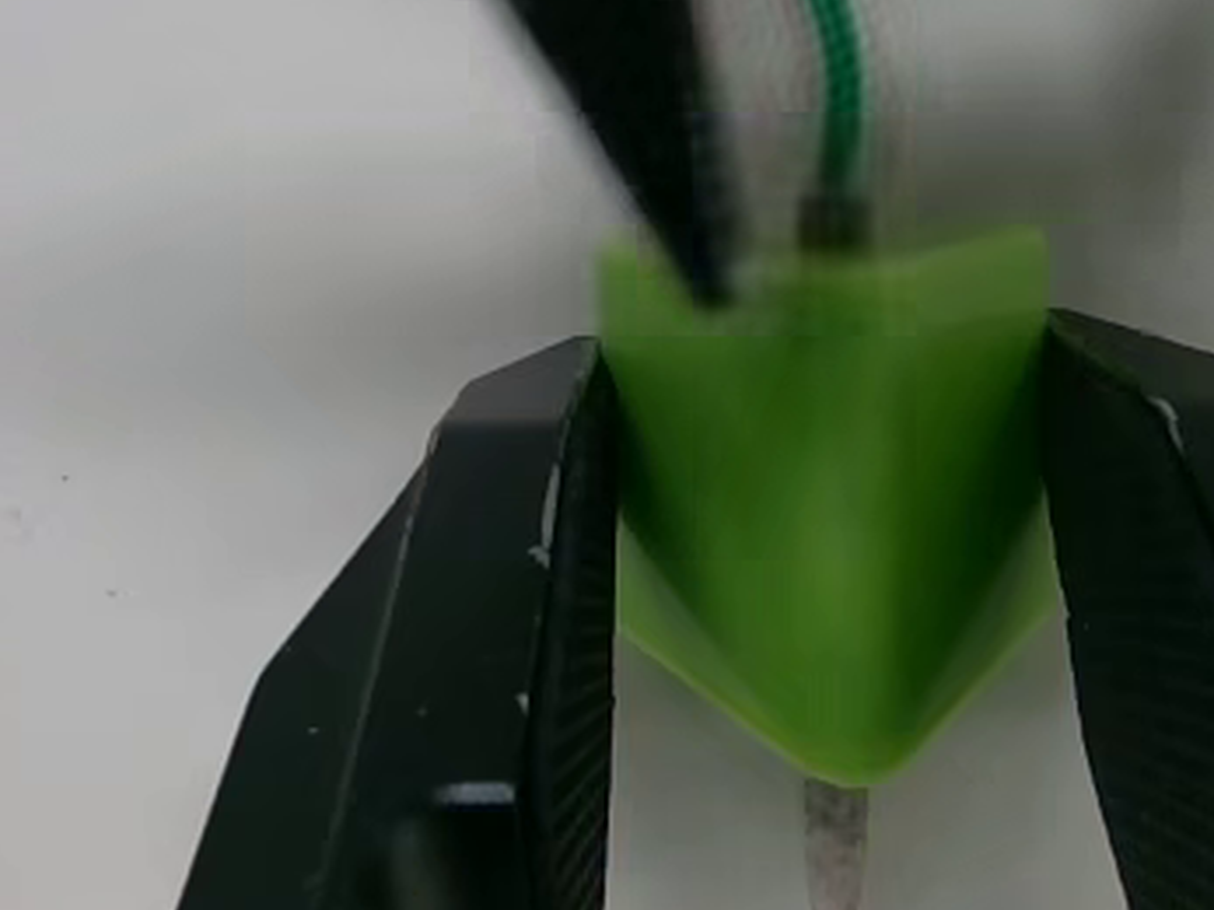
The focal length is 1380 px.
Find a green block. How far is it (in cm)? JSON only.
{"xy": [837, 558], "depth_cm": 8.6}
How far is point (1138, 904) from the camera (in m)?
0.08
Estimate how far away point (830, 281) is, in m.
0.09
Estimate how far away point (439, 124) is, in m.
0.11
